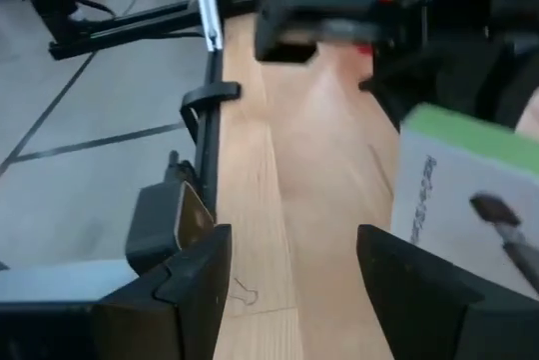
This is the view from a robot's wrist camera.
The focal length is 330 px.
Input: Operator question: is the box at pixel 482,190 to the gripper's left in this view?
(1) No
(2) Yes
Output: 1
